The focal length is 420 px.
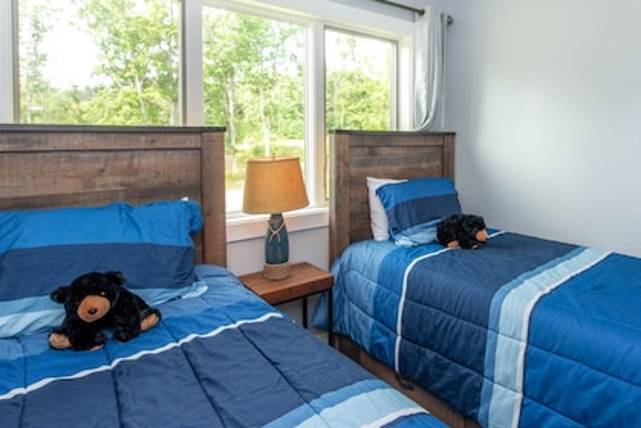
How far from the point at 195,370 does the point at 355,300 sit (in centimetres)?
121

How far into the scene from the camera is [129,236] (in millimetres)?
1700

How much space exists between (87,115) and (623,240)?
2.85 meters

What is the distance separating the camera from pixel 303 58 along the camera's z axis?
2659mm

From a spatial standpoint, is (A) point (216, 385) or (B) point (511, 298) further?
(B) point (511, 298)

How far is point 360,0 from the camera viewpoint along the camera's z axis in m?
2.68

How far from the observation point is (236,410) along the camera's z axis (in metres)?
1.04

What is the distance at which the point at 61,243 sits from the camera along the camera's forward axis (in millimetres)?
1604

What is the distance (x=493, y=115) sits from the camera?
2.87 metres

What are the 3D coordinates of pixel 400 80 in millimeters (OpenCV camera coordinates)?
(619, -1026, 3116)

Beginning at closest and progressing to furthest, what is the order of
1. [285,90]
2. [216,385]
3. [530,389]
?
1. [216,385]
2. [530,389]
3. [285,90]

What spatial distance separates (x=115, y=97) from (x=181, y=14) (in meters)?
0.54

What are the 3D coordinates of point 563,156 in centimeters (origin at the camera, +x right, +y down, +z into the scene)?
(154, -36, 246)

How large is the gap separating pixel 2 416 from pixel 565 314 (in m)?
1.59

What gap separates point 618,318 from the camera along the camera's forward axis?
136 centimetres

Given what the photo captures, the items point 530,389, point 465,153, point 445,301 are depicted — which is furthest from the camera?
point 465,153

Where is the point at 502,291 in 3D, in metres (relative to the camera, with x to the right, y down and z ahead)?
(0.75, 0.31, 1.66)

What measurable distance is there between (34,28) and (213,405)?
1.82 meters

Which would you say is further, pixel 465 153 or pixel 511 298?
pixel 465 153

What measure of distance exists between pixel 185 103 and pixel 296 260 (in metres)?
1.07

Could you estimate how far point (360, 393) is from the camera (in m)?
1.06

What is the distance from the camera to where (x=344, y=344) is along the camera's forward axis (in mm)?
2440

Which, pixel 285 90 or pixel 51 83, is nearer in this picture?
pixel 51 83
